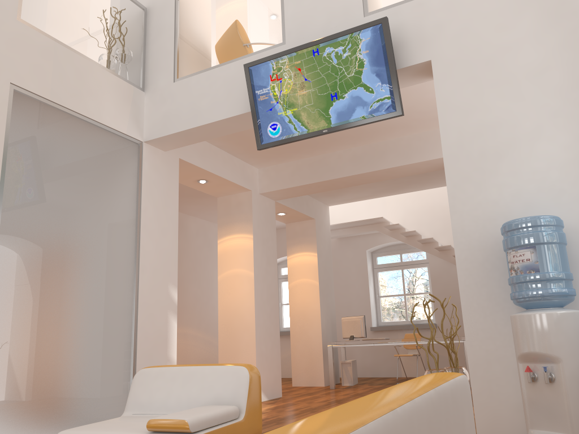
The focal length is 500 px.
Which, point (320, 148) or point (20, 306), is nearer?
point (20, 306)

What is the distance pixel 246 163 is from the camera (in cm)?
745

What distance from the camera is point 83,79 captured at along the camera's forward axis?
193 inches

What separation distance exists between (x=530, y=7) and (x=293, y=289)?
6491 mm

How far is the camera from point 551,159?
356 cm

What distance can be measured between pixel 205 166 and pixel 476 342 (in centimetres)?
412

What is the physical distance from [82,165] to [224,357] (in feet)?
11.8

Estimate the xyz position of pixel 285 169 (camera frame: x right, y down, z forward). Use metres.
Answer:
(-0.06, -0.72, 7.51)

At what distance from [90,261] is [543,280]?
12.4 ft

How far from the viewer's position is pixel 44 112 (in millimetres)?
4479

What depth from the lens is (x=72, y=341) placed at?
14.4ft

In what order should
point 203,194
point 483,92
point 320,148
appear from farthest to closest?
point 203,194
point 320,148
point 483,92

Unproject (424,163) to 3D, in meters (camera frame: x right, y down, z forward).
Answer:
(1.79, -0.71, 6.62)

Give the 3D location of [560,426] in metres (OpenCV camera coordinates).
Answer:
(1.55, 1.20, 2.87)

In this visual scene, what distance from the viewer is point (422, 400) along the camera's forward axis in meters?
1.16

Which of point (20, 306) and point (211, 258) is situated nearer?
point (20, 306)

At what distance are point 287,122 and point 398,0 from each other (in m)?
1.44

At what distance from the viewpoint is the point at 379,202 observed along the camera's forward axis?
1091 centimetres

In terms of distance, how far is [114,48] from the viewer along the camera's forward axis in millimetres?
5381

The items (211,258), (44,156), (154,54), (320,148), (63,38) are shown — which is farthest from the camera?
(211,258)

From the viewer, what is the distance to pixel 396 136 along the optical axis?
6.71 metres

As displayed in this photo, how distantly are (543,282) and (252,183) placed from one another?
5.02 m

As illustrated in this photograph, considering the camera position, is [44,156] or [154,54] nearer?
[44,156]
